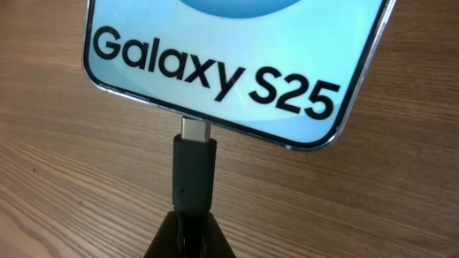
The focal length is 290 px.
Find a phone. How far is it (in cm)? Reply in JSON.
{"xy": [238, 23], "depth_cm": 6.6}
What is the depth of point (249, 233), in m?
0.270
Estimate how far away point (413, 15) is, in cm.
23.2
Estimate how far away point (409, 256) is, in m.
0.216
